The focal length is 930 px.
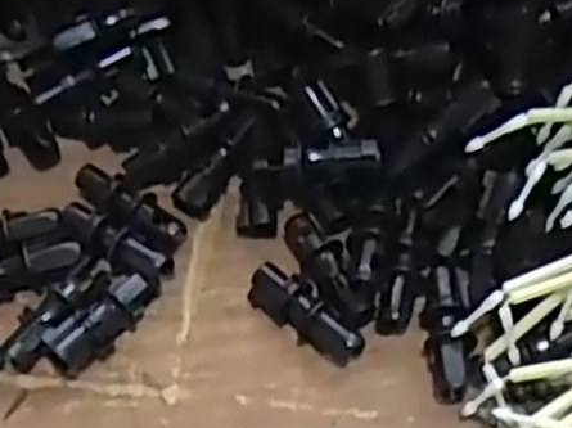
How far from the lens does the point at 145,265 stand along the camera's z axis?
0.48 metres

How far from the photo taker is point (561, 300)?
16.99 inches

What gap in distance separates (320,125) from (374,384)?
0.14 m

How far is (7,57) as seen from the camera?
1.859 ft

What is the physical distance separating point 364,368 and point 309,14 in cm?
19.8

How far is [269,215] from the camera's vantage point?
1.636ft

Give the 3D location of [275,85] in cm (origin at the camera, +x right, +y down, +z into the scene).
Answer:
(-0.6, -7.3, 54.9)

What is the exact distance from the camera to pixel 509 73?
482mm

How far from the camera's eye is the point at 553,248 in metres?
0.44

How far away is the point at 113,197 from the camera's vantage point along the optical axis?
0.49 m

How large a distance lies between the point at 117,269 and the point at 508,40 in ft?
0.76

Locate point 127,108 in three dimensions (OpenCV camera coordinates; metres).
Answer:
(-0.088, -0.058, 0.529)

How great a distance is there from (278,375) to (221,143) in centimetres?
13.2

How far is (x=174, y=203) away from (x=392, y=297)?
0.429 feet

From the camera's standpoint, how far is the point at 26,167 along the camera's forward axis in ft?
1.76

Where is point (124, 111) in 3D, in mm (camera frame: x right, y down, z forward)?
(-90, -56, 527)

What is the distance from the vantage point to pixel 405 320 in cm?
46.5
